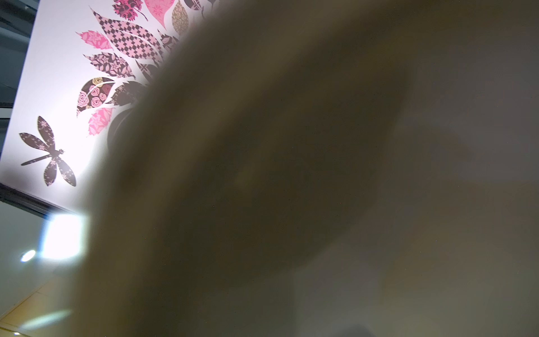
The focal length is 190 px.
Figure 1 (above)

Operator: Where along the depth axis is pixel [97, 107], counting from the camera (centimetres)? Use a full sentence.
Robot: The camera is separated from pixel [97, 107] by 57.2 cm.
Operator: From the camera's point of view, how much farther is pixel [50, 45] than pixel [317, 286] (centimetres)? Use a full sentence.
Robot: In this image, pixel [50, 45] is behind pixel [317, 286] by roughly 45.0 cm.
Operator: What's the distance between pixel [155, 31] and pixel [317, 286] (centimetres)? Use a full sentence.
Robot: In the real scene, pixel [155, 31] and pixel [317, 286] are separated by 69.2 cm, point to point.
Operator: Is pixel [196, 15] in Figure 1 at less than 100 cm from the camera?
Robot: Yes
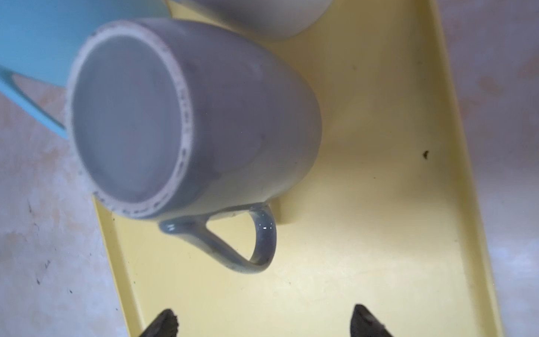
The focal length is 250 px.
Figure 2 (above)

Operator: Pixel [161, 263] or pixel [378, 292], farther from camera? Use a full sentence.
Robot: As for pixel [161, 263] and pixel [378, 292], the farther away is pixel [161, 263].
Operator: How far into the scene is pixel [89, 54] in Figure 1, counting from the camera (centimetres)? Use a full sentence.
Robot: From where the picture was taken, pixel [89, 54] in Figure 1 is about 54.3 cm away.
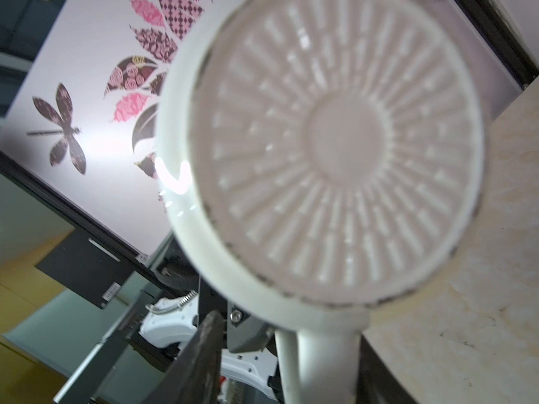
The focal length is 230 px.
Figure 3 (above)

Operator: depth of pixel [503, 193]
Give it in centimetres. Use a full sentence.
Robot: Pixel [503, 193] sits 40.0 cm from the camera.
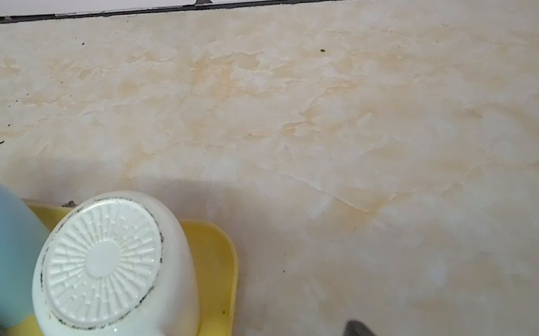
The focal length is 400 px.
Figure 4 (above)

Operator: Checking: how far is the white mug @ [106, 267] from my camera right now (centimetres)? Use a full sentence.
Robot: Seen from the camera, the white mug @ [106, 267] lies at a depth of 21.4 cm.
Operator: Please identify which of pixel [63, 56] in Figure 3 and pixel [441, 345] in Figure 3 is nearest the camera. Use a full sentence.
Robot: Of pixel [63, 56] in Figure 3 and pixel [441, 345] in Figure 3, the lower depth value goes to pixel [441, 345] in Figure 3.
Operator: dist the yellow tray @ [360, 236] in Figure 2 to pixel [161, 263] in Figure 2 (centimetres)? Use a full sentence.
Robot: The distance from the yellow tray @ [360, 236] in Figure 2 to pixel [161, 263] in Figure 2 is 16.6 cm.
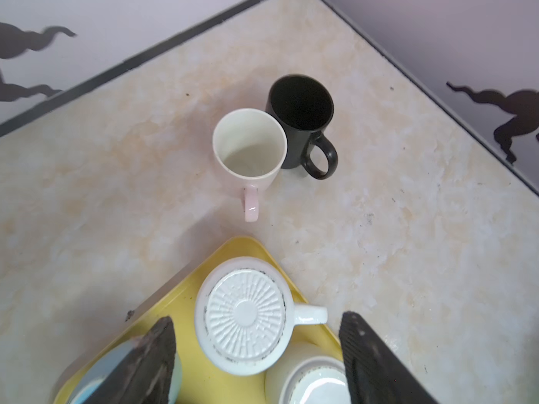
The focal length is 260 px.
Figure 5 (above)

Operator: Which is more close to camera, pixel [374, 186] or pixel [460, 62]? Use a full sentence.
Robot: Of the two, pixel [374, 186] and pixel [460, 62], the one nearest the camera is pixel [374, 186].
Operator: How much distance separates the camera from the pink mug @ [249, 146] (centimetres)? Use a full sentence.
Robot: The range from the camera to the pink mug @ [249, 146] is 33.0 cm.
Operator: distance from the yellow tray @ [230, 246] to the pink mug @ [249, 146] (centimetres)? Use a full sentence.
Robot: The distance from the yellow tray @ [230, 246] to the pink mug @ [249, 146] is 12.2 cm.
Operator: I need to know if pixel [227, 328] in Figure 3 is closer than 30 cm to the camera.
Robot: Yes
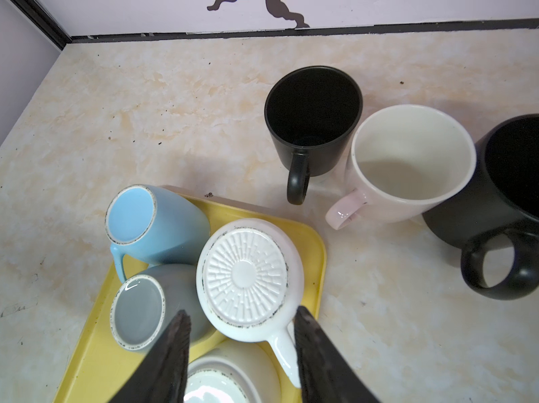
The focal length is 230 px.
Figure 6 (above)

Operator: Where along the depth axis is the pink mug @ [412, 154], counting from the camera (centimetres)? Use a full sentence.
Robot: The range from the camera to the pink mug @ [412, 154] is 23.7 cm.
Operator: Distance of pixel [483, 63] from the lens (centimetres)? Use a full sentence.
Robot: The distance from the camera to pixel [483, 63] is 32.0 cm.
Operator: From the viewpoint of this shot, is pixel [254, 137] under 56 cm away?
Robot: Yes
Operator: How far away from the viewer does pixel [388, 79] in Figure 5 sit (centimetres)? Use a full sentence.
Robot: Pixel [388, 79] in Figure 5 sits 47.8 cm from the camera.
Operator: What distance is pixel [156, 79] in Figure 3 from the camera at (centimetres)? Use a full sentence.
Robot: The estimated depth of pixel [156, 79] in Figure 3 from the camera is 56.7 cm.
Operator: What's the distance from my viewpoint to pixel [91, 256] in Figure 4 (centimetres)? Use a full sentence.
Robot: Looking through the camera, pixel [91, 256] in Figure 4 is about 21.8 cm away.
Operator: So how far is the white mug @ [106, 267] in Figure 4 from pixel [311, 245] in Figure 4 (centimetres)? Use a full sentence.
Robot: In the real scene, the white mug @ [106, 267] in Figure 4 and pixel [311, 245] in Figure 4 are separated by 15.8 cm, point to point.
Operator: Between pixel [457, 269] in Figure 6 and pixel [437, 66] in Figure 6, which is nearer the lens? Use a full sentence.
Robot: In the comparison between pixel [437, 66] in Figure 6 and pixel [457, 269] in Figure 6, the closer to the camera is pixel [457, 269] in Figure 6.
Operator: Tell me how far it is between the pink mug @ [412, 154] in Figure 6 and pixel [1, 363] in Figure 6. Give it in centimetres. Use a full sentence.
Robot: A straight line from the pink mug @ [412, 154] in Figure 6 to pixel [1, 363] in Figure 6 would be 57.6 cm long.
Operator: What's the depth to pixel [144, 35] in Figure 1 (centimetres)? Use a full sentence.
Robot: The camera is separated from pixel [144, 35] in Figure 1 by 54.3 cm.
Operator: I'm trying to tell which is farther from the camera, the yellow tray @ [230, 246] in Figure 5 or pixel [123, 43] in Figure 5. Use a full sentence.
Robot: Comparing pixel [123, 43] in Figure 5 and the yellow tray @ [230, 246] in Figure 5, the more distant object is pixel [123, 43] in Figure 5.
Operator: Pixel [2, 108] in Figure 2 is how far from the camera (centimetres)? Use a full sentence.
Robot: The distance from the camera to pixel [2, 108] in Figure 2 is 28.4 cm.
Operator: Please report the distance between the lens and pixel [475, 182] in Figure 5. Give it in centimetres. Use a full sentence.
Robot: The range from the camera to pixel [475, 182] in Figure 5 is 43.8 cm.
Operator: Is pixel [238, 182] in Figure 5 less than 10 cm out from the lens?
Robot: No
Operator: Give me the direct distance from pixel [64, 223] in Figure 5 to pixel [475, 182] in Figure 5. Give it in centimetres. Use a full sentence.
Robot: In the real scene, pixel [64, 223] in Figure 5 and pixel [475, 182] in Figure 5 are separated by 61.0 cm, point to point.
